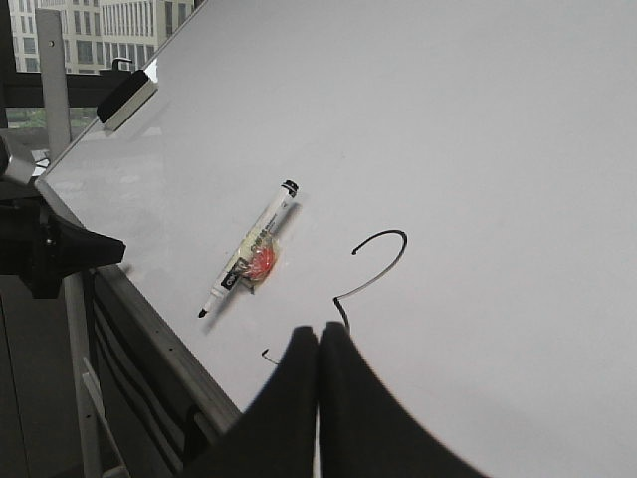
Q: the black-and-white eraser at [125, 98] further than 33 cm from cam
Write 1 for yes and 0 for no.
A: 1
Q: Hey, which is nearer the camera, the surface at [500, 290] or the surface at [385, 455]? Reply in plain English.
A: the surface at [385, 455]
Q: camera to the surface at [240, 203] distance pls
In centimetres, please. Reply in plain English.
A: Around 49.9 cm.
